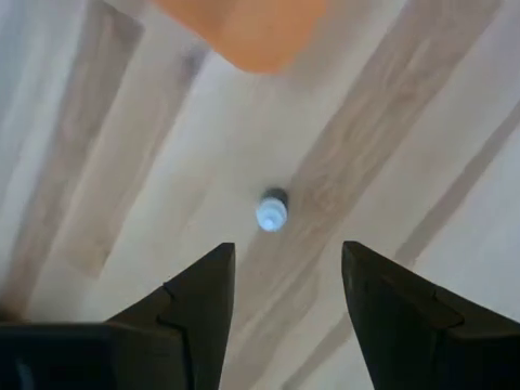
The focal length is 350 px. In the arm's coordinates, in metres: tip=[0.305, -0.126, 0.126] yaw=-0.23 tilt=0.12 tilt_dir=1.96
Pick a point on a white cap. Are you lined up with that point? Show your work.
White cap: at (272, 211)
Going straight down, the gripper lands at: (288, 177)
Offset right in the picture ≈ -0.009 m
Offset up in the picture ≈ -0.013 m
Picture right, in the arm's axes = (cos(yaw), sin(yaw)) = (cos(-0.23), sin(-0.23)) = (0.974, -0.228)
Picture up, in the arm's axes = (-sin(yaw), cos(yaw)) = (0.228, 0.974)
Move = offset right × picture right + offset up × picture up = -0.009 × (0.974, -0.228) + (-0.013) × (0.228, 0.974) = (-0.012, -0.011) m
Target = tip + move = (0.305, -0.126) + (-0.012, -0.011) = (0.293, -0.137) m
Distance to move = √((-0.012)² + (-0.011)²) = 0.016 m
Lined up (within 0.02 m)? 0.016 < 0.02, so yes
